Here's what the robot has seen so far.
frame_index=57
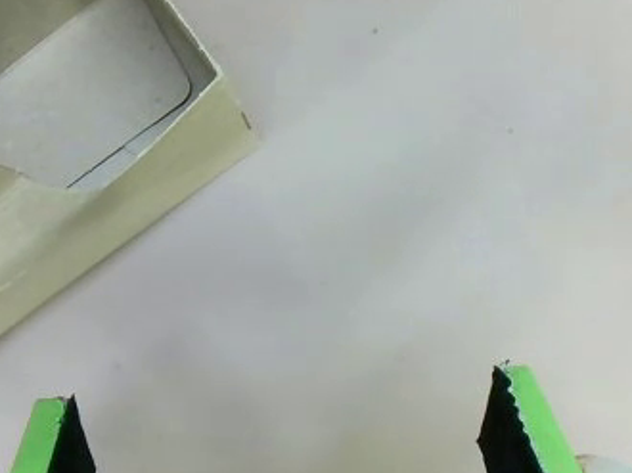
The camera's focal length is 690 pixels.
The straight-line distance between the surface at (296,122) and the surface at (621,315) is fourteen centimetres.
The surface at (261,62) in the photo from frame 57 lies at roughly twenty-four centimetres from the camera.
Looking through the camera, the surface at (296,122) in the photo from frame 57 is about twenty-four centimetres away.
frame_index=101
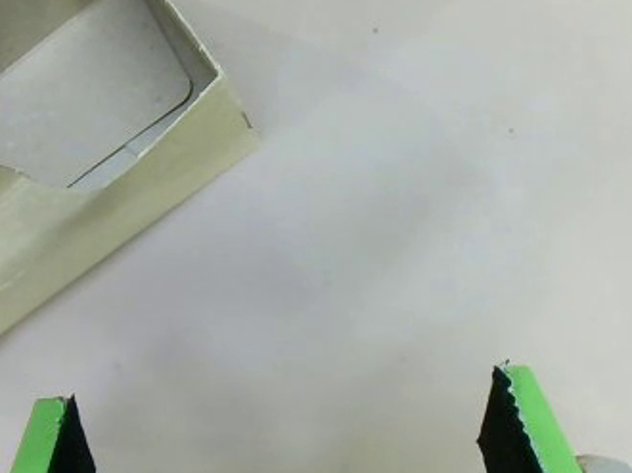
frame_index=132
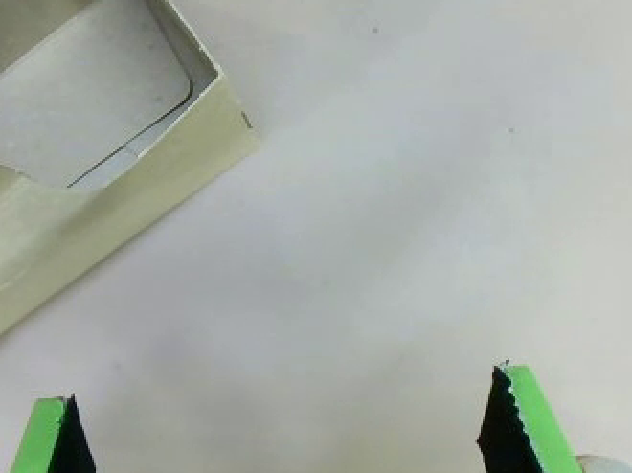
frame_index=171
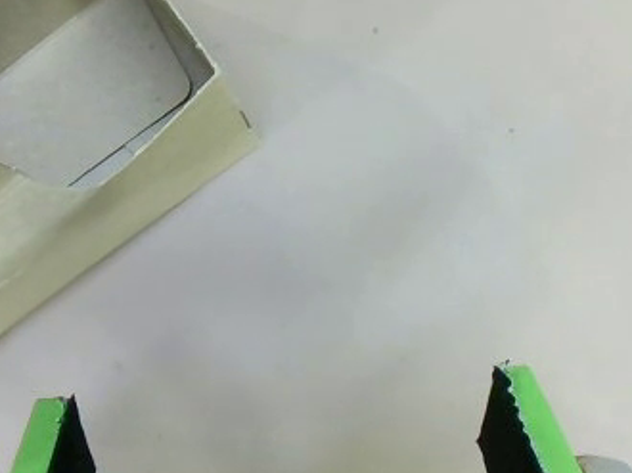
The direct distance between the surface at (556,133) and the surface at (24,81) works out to twenty centimetres.
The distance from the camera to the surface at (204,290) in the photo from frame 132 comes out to twenty-four centimetres.
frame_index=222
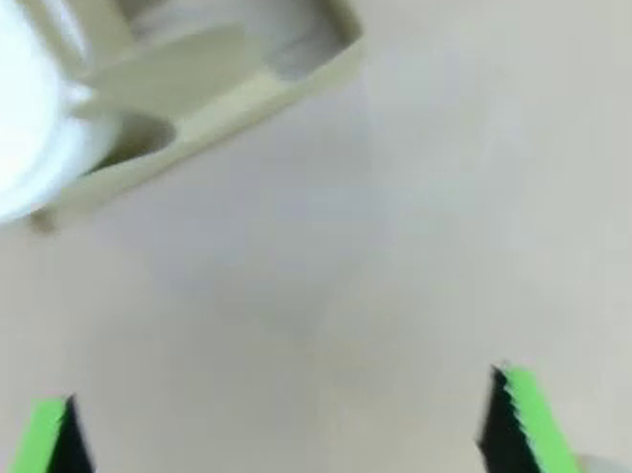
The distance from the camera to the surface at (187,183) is thirty-eight centimetres.
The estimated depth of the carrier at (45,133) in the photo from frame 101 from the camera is twenty-five centimetres.
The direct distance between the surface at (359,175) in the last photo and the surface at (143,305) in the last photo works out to fourteen centimetres.
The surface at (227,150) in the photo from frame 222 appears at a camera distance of thirty-eight centimetres.
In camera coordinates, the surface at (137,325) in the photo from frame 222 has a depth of thirty-nine centimetres.
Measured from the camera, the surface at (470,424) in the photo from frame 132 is twenty-four centimetres away.
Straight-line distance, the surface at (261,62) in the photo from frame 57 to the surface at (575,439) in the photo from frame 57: eighteen centimetres.
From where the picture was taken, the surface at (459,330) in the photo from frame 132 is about twenty-four centimetres away.
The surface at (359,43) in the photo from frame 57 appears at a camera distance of twenty-four centimetres.
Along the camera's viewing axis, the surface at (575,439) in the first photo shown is twenty-three centimetres out.
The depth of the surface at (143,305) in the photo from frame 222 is thirty-nine centimetres.
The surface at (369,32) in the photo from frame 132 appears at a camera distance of twenty-four centimetres.
